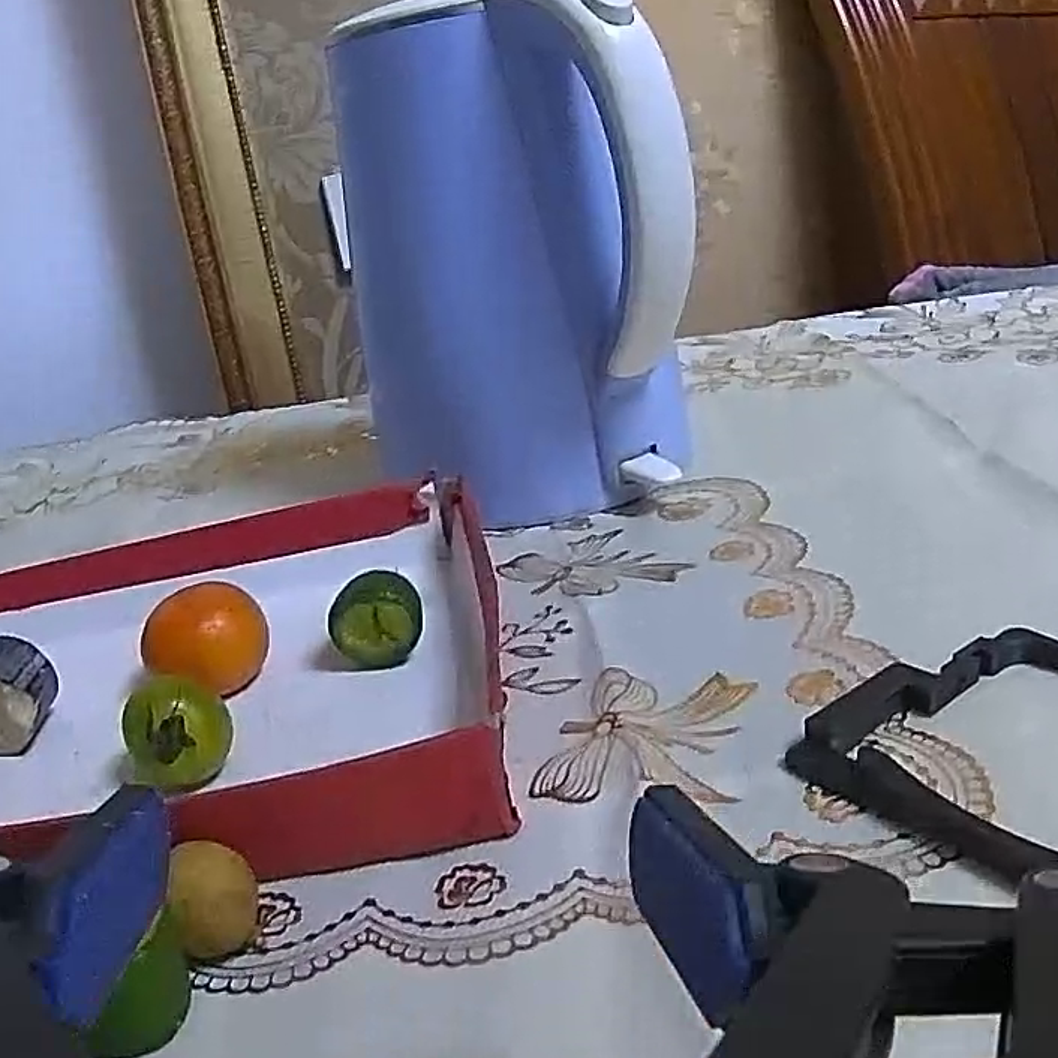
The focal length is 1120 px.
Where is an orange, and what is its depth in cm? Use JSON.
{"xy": [209, 633], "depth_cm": 37.8}
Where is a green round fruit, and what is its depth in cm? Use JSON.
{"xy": [143, 1012], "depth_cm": 23.3}
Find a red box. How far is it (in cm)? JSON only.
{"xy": [400, 775], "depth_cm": 27.4}
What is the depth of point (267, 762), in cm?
34.5
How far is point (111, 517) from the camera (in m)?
0.620
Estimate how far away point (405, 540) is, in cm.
45.3
